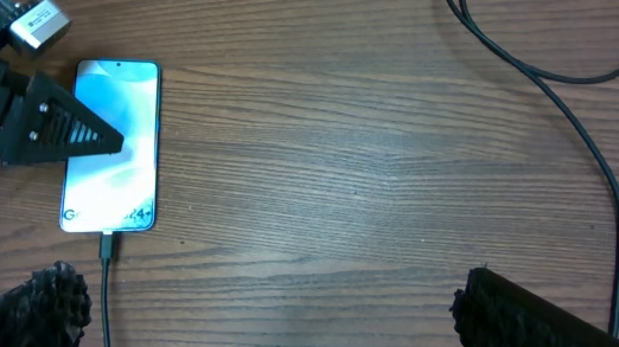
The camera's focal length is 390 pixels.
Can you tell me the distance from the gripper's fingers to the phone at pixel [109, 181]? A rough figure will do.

29 centimeters

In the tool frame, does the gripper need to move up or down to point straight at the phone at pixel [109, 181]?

down

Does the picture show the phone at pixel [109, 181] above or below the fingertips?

above

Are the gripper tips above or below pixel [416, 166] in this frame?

below

